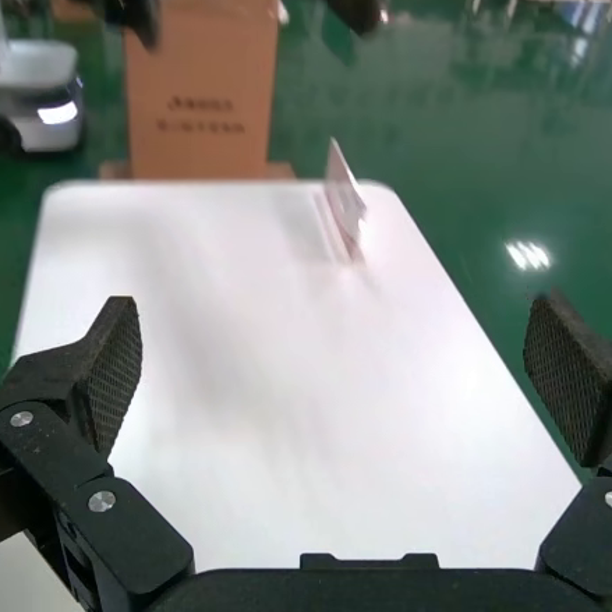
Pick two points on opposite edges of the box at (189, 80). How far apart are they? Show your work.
Physical size ≈ 34.8 cm
Endpoints: (126, 80), (273, 80)
Apparent size = 273 - 126 = 147 px
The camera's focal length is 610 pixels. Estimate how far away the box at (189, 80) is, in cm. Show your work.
Distance from the camera = focal length × physical size / apparent size = 610 × 34.8 / 147 = 144.4 cm
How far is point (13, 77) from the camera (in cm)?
175.2
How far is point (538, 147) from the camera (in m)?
2.671
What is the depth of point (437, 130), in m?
2.720
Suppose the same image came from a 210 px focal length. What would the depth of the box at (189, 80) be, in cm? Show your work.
Distance from the camera = focal length × physical size / apparent size = 210 × 34.8 / 147 = 49.7 cm
